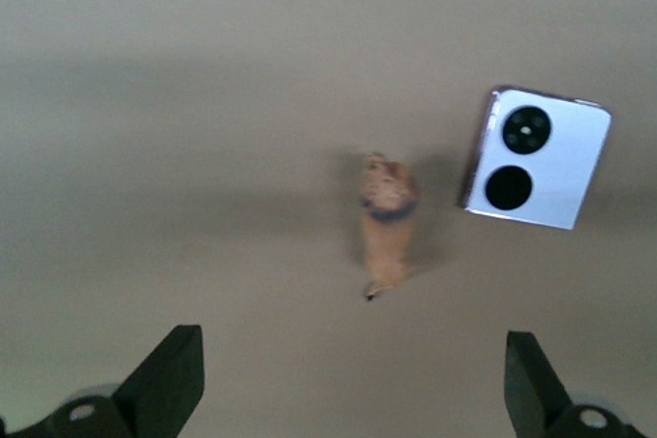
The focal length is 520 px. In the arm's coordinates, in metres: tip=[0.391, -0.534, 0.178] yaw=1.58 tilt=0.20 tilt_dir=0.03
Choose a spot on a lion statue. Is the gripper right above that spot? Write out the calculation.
Lion statue: at (386, 222)
Spot straight below the gripper: (367, 216)
Offset right in the picture: about 0.010 m
Offset up in the picture: about -0.004 m
Picture right, in the arm's axes = (cos(yaw), sin(yaw)) = (cos(1.58), sin(1.58)) = (-0.009, 1.000)
Picture up, in the arm's axes = (-sin(yaw), cos(yaw)) = (-1.000, -0.009)
Move = offset right * picture right + offset up * picture up = 0.010 * (-0.009, 1.000) + (-0.004) * (-1.000, -0.009) = (0.004, 0.010) m
Goal = tip + move = (0.391, -0.534) + (0.004, 0.010) = (0.395, -0.524) m
Length of the move = sqrt(0.004^2 + 0.010^2) = 0.011 m
Lined up (within 0.02 m)? 0.011 < 0.02, so yes
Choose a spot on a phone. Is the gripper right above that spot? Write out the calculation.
Phone: at (539, 159)
Spot straight below the gripper: (367, 216)
Offset right in the picture: about 0.106 m
Offset up in the picture: about 0.017 m
Picture right, in the arm's axes = (cos(yaw), sin(yaw)) = (cos(1.58), sin(1.58)) = (-0.009, 1.000)
Picture up, in the arm's axes = (-sin(yaw), cos(yaw)) = (-1.000, -0.009)
Move = offset right * picture right + offset up * picture up = 0.106 * (-0.009, 1.000) + 0.017 * (-1.000, -0.009) = (-0.018, 0.106) m
Goal = tip + move = (0.391, -0.534) + (-0.018, 0.106) = (0.373, -0.428) m
Length of the move = sqrt((-0.018)^2 + 0.106^2) = 0.108 m
Lined up (within 0.02 m)? 0.108 >= 0.02, so no
